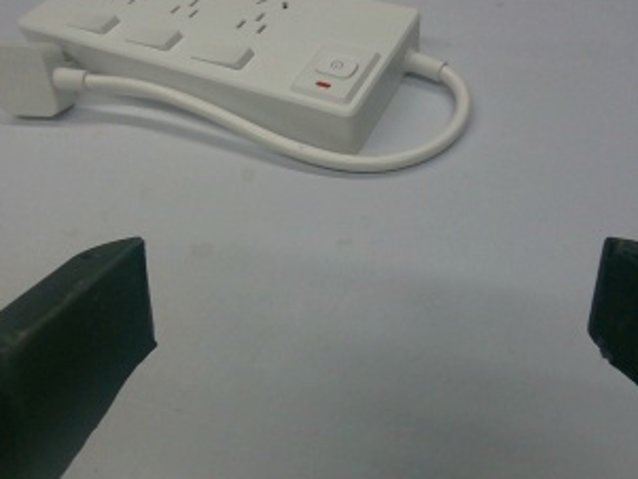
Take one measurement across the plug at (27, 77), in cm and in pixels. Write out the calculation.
Actual span: about 3.5 cm
Opposite edges: (26, 45), (29, 115)
Span in the image = sqrt((29 - 26)^2 + (115 - 45)^2) = 70 px
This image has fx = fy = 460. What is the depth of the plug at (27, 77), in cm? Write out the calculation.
Depth = focal length * actual span / span in the image = 460 * 3.5 / 70 = 23.0 cm
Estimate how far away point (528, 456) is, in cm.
13.6
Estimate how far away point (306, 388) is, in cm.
15.2
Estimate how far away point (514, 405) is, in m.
0.145
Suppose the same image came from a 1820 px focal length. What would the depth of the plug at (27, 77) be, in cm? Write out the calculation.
Depth = focal length * actual span / span in the image = 1820 * 3.5 / 70 = 91.0 cm
